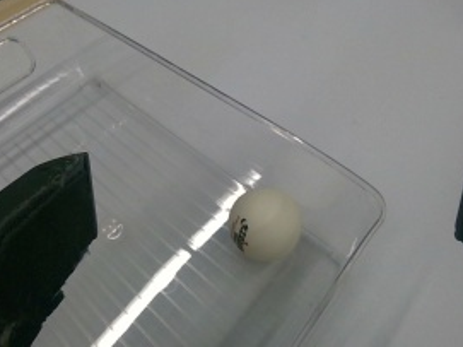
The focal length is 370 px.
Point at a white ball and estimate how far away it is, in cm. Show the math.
Position in the image: (263, 221)
Edges: (229, 224), (301, 224)
Size in the image = 301 - 229 = 72 px
Physical size ≈ 3.8 cm
Depth = focal length × physical size / size in the image = 370 × 3.8 / 72 = 19.5 cm
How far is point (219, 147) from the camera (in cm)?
27.2
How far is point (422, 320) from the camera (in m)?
0.199
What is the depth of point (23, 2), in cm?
46.1
